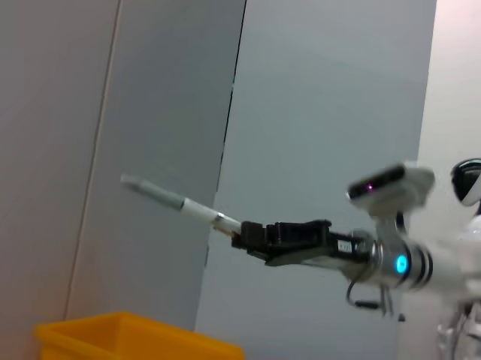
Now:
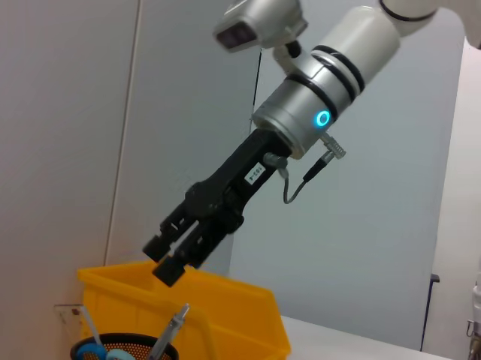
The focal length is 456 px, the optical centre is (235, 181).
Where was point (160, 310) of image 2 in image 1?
out of view
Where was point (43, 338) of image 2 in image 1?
out of view
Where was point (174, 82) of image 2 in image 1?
[145, 128]
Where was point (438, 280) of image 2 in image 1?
[403, 320]
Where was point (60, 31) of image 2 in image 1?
[28, 79]
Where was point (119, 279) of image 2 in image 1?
[81, 335]
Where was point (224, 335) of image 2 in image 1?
out of view
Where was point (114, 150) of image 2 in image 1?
[80, 198]
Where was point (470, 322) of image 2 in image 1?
out of view
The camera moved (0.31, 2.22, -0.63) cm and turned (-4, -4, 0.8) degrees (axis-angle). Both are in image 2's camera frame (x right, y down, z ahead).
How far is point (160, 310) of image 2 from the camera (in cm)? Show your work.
In image 1: out of view, so can't triangulate
Estimated depth ≈ 46.7 cm
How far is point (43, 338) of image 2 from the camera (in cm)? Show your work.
In image 1: out of view, so can't triangulate
Estimated depth ≈ 51.5 cm
